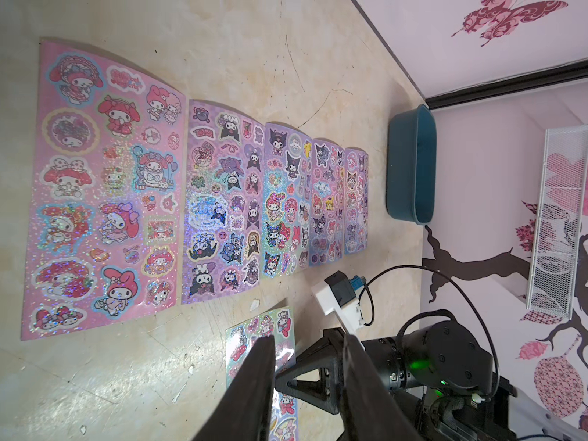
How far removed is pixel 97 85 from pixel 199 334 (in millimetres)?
199

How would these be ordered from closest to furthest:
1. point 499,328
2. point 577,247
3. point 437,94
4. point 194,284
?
point 194,284 → point 577,247 → point 499,328 → point 437,94

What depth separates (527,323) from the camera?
663 millimetres

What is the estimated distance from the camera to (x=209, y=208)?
229mm

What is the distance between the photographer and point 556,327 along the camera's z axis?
0.62 meters

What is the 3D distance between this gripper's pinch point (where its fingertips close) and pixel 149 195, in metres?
0.16

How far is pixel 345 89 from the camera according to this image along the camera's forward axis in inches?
15.56

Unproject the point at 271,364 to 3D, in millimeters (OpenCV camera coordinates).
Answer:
(-8, 48, 91)

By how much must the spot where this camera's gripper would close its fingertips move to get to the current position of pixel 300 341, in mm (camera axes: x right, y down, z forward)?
(5, 107, 246)

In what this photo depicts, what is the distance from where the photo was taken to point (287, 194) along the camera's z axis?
302 mm

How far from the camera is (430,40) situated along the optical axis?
21.54 inches

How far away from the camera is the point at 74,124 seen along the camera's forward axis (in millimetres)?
158

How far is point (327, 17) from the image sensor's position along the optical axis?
1.146 feet

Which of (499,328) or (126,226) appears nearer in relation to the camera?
(126,226)

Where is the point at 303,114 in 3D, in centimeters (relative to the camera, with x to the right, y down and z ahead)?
(1.3, -13.3, 32.3)

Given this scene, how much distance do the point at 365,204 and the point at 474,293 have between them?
22.13 inches

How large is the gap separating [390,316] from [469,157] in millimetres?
542

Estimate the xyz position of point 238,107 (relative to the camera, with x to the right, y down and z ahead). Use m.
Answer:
(-0.056, -0.108, 0.250)

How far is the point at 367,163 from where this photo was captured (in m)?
0.46

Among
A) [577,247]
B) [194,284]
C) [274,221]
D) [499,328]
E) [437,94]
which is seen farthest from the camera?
[437,94]

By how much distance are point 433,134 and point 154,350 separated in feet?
2.18

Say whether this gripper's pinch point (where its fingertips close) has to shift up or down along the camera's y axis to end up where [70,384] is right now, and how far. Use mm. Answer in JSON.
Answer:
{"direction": "down", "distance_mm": 53}

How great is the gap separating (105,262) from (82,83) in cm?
10.9

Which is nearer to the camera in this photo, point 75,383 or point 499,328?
point 75,383

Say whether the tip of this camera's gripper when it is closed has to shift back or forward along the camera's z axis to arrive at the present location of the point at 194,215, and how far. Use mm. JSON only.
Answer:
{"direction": "forward", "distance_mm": 123}

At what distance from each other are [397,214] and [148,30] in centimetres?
49.5

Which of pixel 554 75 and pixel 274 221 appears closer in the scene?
pixel 274 221
